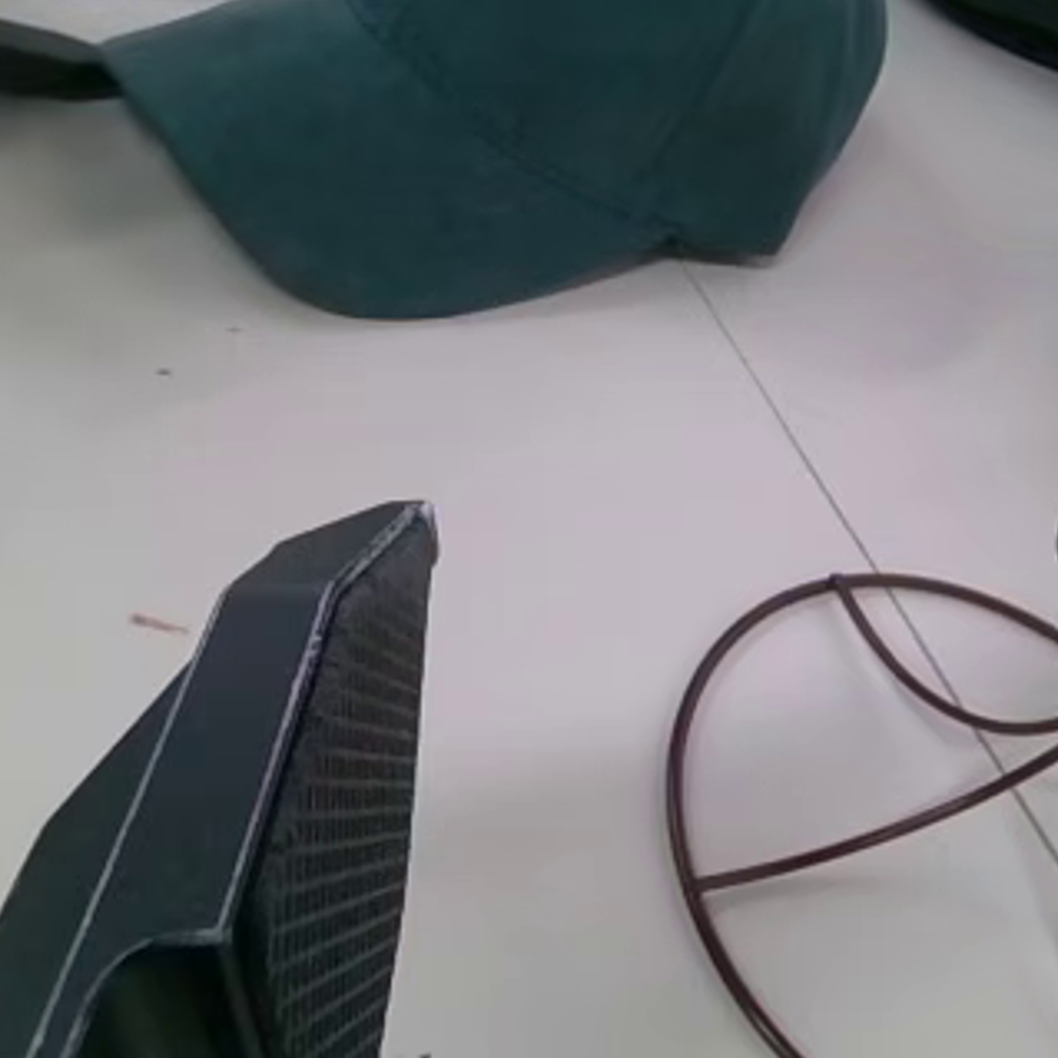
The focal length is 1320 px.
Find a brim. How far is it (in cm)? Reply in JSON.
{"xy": [353, 180], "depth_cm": 37.3}
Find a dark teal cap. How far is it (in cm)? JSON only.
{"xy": [595, 54], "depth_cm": 38.3}
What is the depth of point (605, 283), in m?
0.423
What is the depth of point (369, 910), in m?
0.077
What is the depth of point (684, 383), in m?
0.402
